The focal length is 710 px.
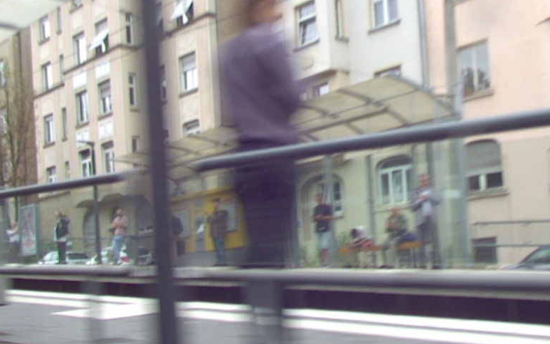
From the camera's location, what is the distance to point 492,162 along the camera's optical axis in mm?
1949

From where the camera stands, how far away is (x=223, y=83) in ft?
10.6

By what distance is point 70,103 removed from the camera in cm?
4312

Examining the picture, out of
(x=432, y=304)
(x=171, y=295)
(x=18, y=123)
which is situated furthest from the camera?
(x=18, y=123)

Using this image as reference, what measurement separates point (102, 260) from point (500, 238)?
1.96 meters

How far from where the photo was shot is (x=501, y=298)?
1073 cm

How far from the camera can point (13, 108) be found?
44.0 metres

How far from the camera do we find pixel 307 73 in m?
3.02

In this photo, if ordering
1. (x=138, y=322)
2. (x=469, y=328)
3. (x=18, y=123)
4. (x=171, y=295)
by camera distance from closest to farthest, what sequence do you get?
(x=469, y=328) < (x=138, y=322) < (x=171, y=295) < (x=18, y=123)

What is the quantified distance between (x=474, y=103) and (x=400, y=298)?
11.3m

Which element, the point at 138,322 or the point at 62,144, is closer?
the point at 138,322

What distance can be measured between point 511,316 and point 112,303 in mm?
7240

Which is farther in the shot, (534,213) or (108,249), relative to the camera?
(534,213)

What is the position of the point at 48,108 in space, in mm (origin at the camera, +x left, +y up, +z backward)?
(14623, 3855, -47539)

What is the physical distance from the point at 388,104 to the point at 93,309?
9.19 metres

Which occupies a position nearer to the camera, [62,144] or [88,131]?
[88,131]

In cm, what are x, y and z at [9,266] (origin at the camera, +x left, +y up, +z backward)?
(145, -51, -395)

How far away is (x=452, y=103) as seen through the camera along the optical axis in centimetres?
202

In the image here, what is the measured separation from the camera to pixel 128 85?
3.01m

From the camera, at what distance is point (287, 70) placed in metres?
3.04

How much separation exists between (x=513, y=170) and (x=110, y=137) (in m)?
39.0

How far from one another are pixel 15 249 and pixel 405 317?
10048mm

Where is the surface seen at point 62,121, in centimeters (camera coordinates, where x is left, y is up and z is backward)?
(1339, 302, -4630)
